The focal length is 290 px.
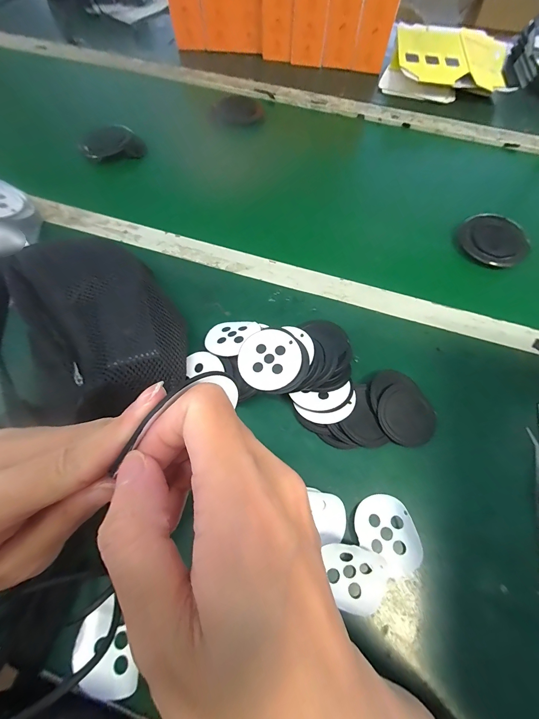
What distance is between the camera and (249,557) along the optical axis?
0.075m

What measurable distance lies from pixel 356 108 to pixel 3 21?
846mm

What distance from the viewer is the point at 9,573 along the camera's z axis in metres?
0.113

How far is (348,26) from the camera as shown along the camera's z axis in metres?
0.556

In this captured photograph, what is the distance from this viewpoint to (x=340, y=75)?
0.611 meters

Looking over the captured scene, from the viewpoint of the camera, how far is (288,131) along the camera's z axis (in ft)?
1.934

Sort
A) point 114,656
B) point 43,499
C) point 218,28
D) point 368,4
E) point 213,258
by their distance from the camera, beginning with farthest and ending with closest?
point 218,28 > point 368,4 > point 213,258 > point 114,656 > point 43,499

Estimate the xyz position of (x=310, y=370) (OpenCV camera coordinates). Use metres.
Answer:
(0.040, 0.011, 0.286)

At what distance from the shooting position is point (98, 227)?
1.343 ft

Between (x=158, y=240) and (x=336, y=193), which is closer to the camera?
(x=158, y=240)

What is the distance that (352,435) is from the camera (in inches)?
11.23

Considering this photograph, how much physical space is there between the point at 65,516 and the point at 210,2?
2.864ft

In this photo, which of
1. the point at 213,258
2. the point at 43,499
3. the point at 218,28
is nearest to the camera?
the point at 43,499

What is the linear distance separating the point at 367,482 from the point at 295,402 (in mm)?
100

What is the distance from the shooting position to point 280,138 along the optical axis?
598 mm

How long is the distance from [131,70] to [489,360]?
0.855 metres

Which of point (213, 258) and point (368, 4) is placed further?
point (368, 4)

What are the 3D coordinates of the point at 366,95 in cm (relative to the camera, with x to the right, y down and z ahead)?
(20.0, -54.4, 60.6)

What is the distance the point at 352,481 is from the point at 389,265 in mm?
703

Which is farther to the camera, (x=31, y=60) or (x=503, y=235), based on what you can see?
(x=31, y=60)

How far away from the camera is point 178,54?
0.640 meters

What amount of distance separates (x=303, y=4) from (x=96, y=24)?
52.6cm

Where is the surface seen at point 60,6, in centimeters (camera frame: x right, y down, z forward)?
(-49.1, -82.8, 69.1)
